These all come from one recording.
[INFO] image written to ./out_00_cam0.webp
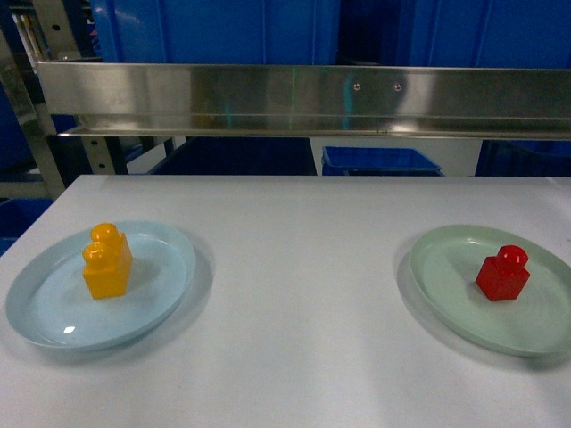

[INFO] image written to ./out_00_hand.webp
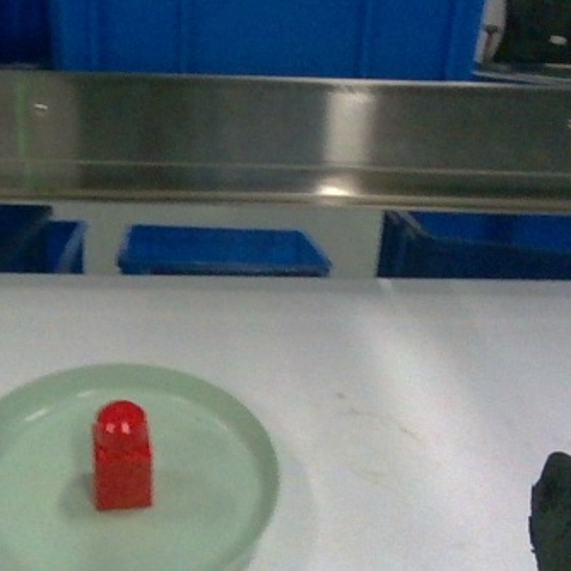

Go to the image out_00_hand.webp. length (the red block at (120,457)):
2.3 inches
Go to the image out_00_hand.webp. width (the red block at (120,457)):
1.2 inches
